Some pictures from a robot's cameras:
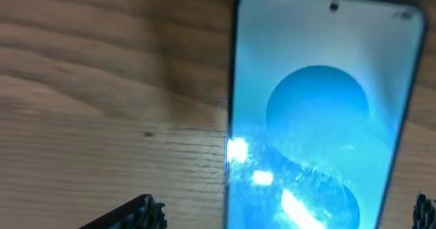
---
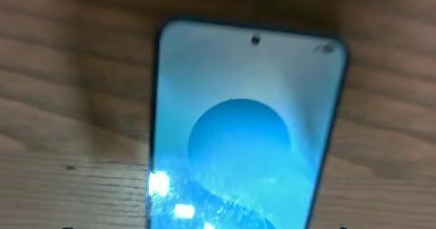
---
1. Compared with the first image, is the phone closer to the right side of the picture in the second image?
No
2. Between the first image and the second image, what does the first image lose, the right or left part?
Right
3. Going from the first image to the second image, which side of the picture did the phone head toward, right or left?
Left
